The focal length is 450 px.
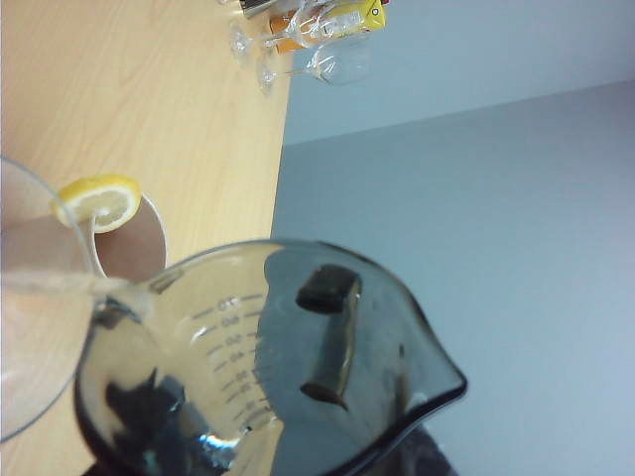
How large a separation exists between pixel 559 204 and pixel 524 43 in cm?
71.5

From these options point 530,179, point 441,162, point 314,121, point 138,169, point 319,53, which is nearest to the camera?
point 138,169

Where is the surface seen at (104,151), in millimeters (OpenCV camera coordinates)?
(-203, -79, 421)

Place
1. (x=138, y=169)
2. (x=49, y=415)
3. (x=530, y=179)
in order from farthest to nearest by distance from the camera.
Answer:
(x=530, y=179) → (x=138, y=169) → (x=49, y=415)

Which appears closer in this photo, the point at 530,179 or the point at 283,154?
the point at 530,179

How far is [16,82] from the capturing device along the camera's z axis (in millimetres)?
339

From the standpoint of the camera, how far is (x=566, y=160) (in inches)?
77.31

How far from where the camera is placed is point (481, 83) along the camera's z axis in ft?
7.022

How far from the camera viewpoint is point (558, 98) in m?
2.163

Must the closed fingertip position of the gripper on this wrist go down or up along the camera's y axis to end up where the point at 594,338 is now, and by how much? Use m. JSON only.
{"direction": "down", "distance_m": 0.307}

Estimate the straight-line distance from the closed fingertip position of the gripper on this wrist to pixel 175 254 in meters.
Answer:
0.443

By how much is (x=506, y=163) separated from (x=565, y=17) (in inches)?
24.31

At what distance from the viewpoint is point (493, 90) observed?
217.0cm

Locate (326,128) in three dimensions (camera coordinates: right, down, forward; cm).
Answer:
(2.0, -58.5, 243.7)

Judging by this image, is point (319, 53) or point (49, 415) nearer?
point (49, 415)

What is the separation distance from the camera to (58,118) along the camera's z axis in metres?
0.373

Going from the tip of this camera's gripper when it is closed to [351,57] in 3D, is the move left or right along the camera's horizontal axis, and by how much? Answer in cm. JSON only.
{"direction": "right", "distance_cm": 6.0}

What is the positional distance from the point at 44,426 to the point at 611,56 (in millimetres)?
2394

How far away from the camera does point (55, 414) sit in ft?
1.102

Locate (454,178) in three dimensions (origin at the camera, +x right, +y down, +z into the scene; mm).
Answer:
(608, -271, 2085)

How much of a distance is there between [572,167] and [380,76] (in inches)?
36.99

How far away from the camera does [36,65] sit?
14.10 inches

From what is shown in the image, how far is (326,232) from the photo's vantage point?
211.4 centimetres

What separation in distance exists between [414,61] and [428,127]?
14.53 inches

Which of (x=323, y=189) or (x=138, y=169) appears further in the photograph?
(x=323, y=189)

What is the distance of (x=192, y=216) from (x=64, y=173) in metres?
0.191

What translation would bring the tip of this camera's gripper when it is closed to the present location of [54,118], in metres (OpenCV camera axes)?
(-0.210, -0.133, 0.273)
